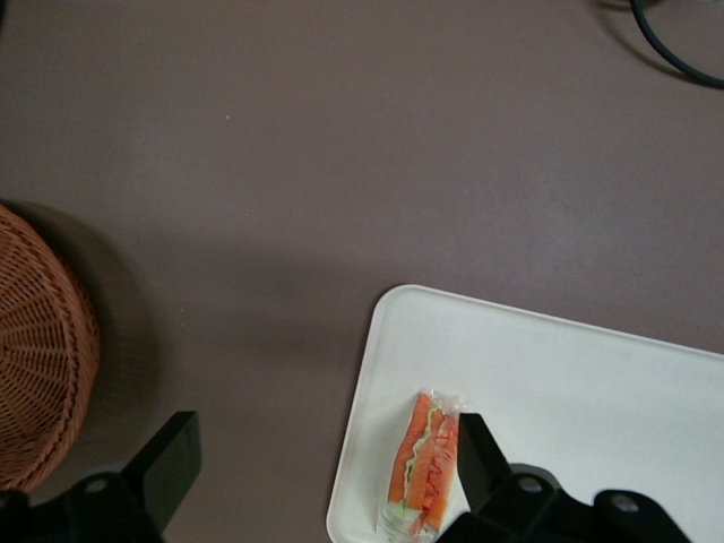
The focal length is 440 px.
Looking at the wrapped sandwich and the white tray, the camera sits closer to the wrapped sandwich.
